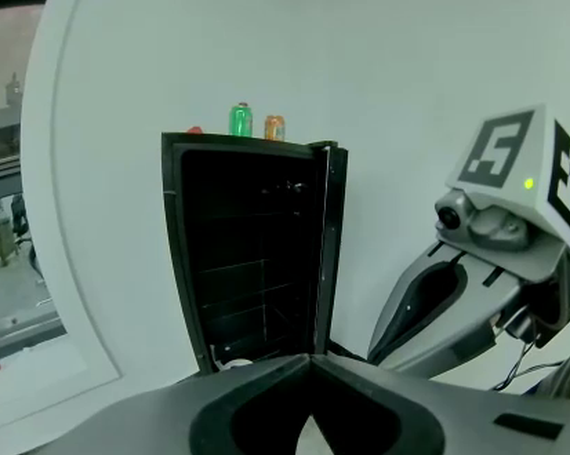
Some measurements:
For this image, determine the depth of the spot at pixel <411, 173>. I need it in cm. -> 68.6
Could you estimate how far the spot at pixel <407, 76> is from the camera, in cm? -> 63.1
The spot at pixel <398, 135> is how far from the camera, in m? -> 0.701
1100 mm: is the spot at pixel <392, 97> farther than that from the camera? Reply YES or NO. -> NO
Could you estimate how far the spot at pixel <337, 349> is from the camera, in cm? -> 102.6
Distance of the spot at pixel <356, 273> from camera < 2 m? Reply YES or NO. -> YES
